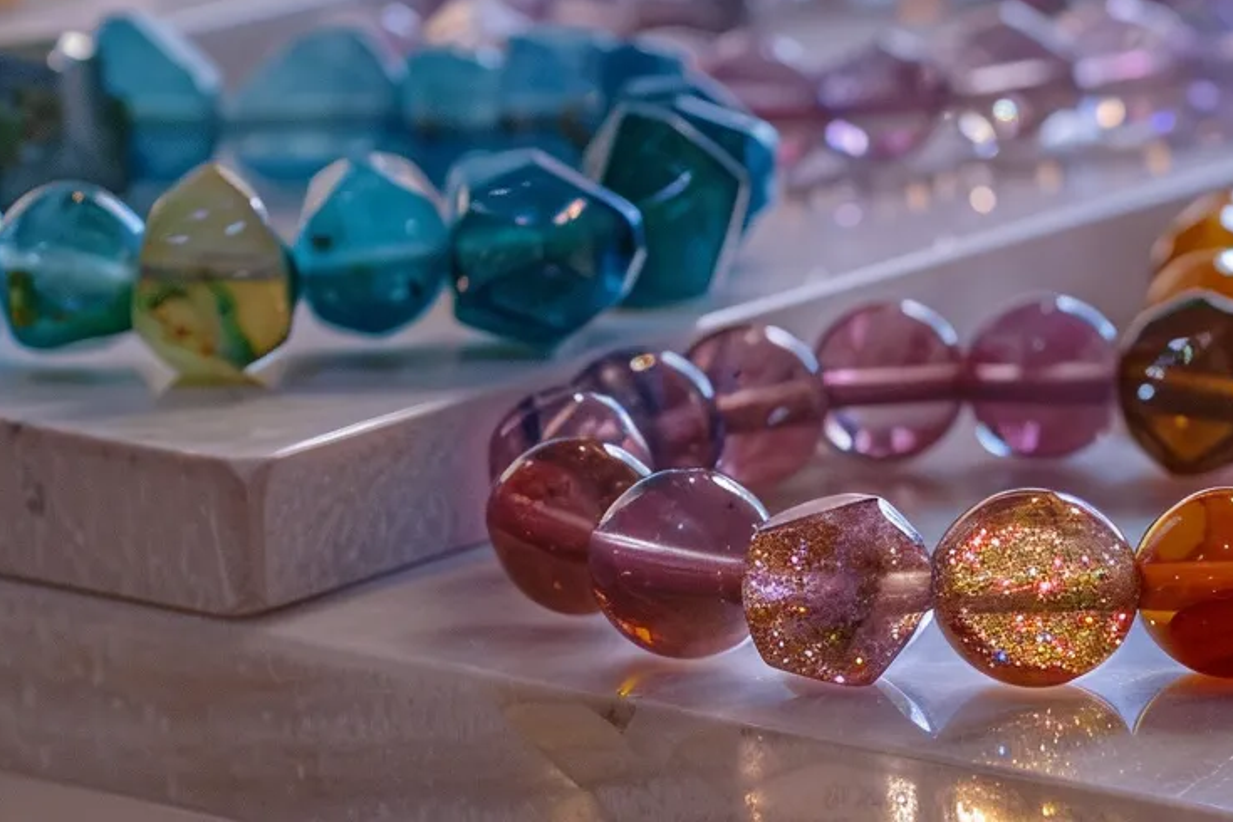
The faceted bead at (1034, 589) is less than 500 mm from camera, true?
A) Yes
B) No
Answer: A
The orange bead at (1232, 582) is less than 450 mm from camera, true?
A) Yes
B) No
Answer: A
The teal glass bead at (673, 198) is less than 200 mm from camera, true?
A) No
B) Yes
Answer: A
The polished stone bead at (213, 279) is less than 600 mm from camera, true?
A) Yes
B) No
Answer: A
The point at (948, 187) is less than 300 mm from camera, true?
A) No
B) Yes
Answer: A
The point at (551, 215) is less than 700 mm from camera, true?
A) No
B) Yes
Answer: B
